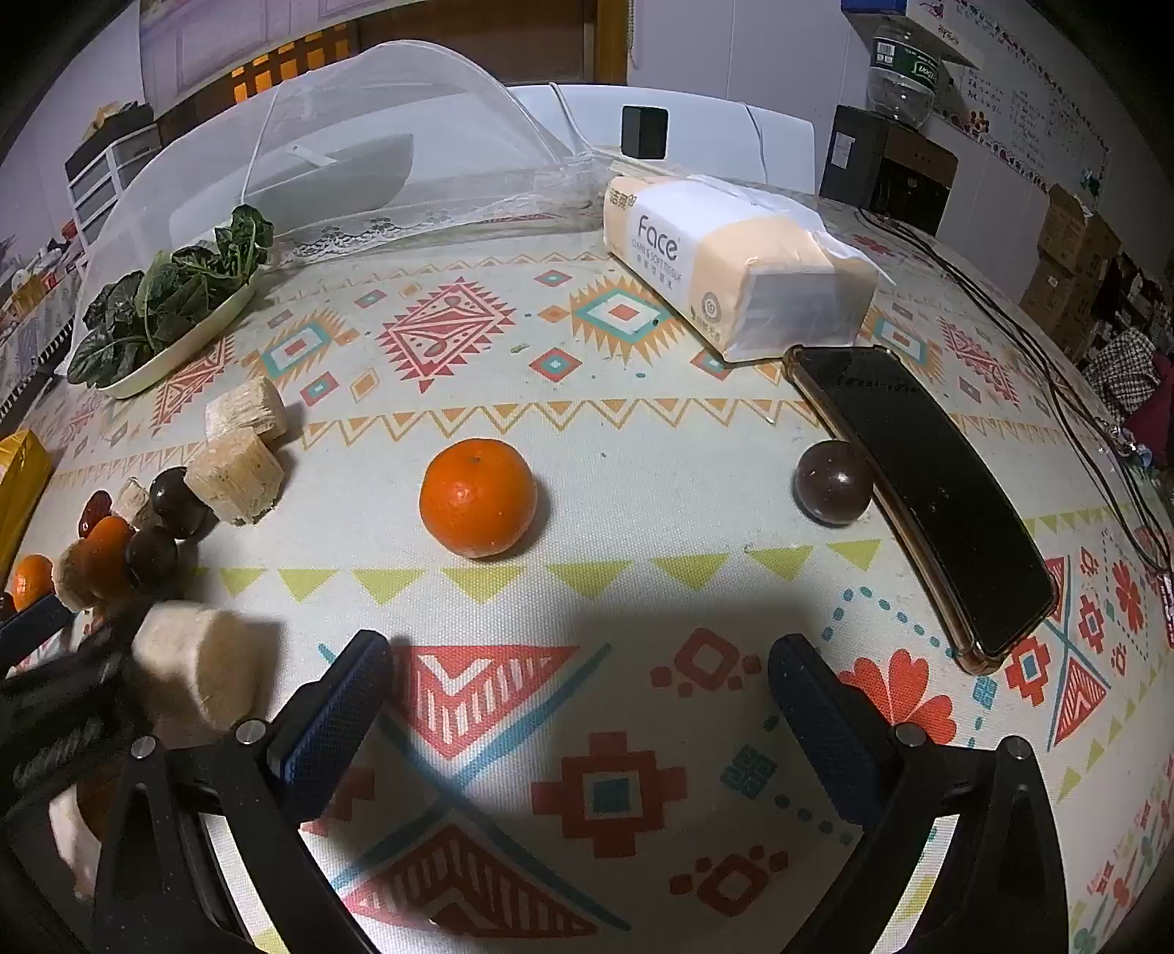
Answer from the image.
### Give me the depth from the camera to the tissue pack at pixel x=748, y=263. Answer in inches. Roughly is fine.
6

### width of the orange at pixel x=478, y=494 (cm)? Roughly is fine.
3

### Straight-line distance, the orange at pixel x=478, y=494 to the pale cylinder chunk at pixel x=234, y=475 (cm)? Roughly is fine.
10

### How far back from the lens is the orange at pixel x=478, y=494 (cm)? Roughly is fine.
11

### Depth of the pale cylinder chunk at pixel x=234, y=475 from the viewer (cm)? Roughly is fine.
12

